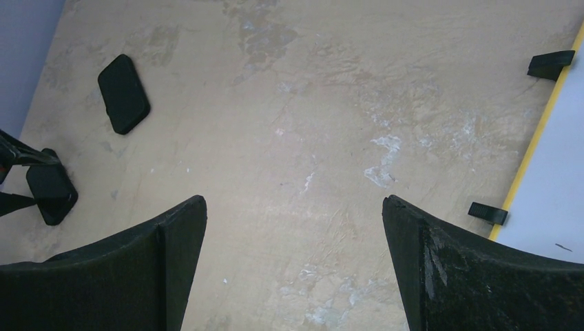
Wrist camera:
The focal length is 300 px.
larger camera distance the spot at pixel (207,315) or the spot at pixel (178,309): the spot at pixel (207,315)
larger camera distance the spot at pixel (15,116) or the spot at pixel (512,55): the spot at pixel (15,116)
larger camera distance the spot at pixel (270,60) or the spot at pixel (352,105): the spot at pixel (270,60)
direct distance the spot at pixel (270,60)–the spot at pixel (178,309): 14.5 inches
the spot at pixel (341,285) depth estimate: 12.5 inches
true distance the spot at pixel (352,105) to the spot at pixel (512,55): 6.6 inches
